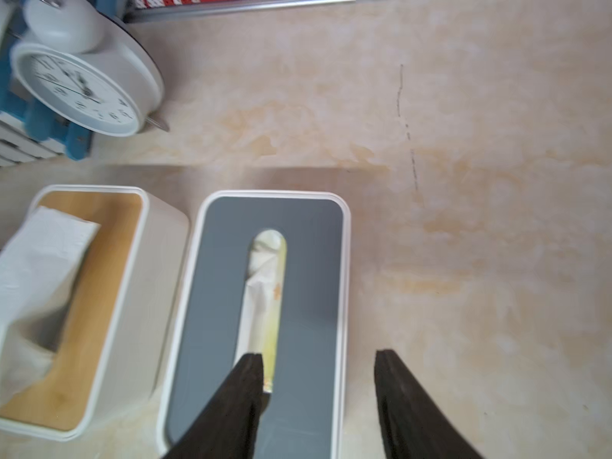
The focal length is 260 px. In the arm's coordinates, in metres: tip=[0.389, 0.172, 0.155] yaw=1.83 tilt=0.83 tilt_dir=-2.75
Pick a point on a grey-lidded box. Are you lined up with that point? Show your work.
Grey-lidded box: pixel (303, 278)
Spot straight below the gripper: (333, 354)
Offset right in the image ~ -0.021 m
Offset up in the image ~ 0.047 m
Image right, in the arm's axes = (cos(yaw), sin(yaw)) = (cos(1.83), sin(1.83)) = (-0.256, 0.967)
Image up, in the arm's axes = (-sin(yaw), cos(yaw)) = (-0.967, -0.256)
Move = offset right * image right + offset up * image up = -0.021 * (-0.256, 0.967) + 0.047 * (-0.967, -0.256) = (-0.040, -0.032) m
Goal = tip + move = (0.389, 0.172) + (-0.040, -0.032) = (0.349, 0.140) m
Length of the move = sqrt((-0.040)**2 + (-0.032)**2) = 0.051 m
Lined up (within 0.02 m)? 0.051 >= 0.02, so no
